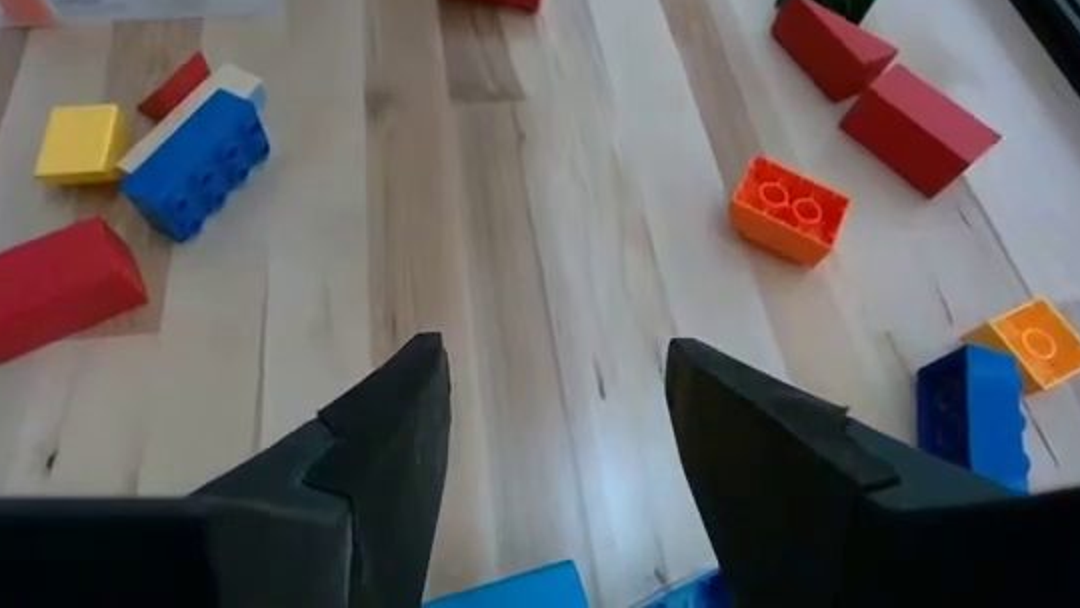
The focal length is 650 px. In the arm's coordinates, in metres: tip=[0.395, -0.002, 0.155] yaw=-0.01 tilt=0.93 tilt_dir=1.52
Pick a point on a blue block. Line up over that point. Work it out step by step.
Blue block: pixel (203, 161)
Going straight down, the gripper lands at: (511, 528)
Offset right in the image ≈ -0.134 m
Offset up in the image ≈ 0.141 m
Image right, in the arm's axes = (cos(yaw), sin(yaw)) = (cos(-0.01), sin(-0.01)) = (1.000, -0.010)
Image up, in the arm's axes = (-sin(yaw), cos(yaw)) = (0.010, 1.000)
Move = offset right × image right + offset up × image up = -0.134 × (1.000, -0.010) + 0.141 × (0.010, 1.000) = (-0.133, 0.142) m
Target = tip + move = (0.395, -0.002) + (-0.133, 0.142) = (0.262, 0.140) m
Length of the move = √((-0.133)² + 0.142²) = 0.195 m
Lined up to begin with (within 0.02 m)? 0.195 ≥ 0.02, so no
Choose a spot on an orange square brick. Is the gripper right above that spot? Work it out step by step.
Orange square brick: pixel (785, 209)
Going straight down, the gripper lands at: (511, 528)
Offset right in the image ≈ 0.126 m
Offset up in the image ≈ 0.133 m
Image right, in the arm's axes = (cos(yaw), sin(yaw)) = (cos(-0.01), sin(-0.01)) = (1.000, -0.010)
Image up, in the arm's axes = (-sin(yaw), cos(yaw)) = (0.010, 1.000)
Move = offset right × image right + offset up × image up = 0.126 × (1.000, -0.010) + 0.133 × (0.010, 1.000) = (0.127, 0.132) m
Target = tip + move = (0.395, -0.002) + (0.127, 0.132) = (0.522, 0.130) m
Length of the move = √(0.127² + 0.132²) = 0.183 m
Lined up (within 0.02 m)? 0.183 ≥ 0.02, so no
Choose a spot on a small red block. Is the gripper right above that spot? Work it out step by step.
Small red block: pixel (189, 77)
Going straight down, the gripper lands at: (511, 528)
Offset right in the image ≈ -0.158 m
Offset up in the image ≈ 0.198 m
Image right, in the arm's axes = (cos(yaw), sin(yaw)) = (cos(-0.01), sin(-0.01)) = (1.000, -0.010)
Image up, in the arm's axes = (-sin(yaw), cos(yaw)) = (0.010, 1.000)
Move = offset right × image right + offset up × image up = -0.158 × (1.000, -0.010) + 0.198 × (0.010, 1.000) = (-0.156, 0.200) m
Target = tip + move = (0.395, -0.002) + (-0.156, 0.200) = (0.239, 0.198) m
Length of the move = √((-0.156)² + 0.200²) = 0.254 m
Lined up (within 0.02 m)? 0.254 ≥ 0.02, so no
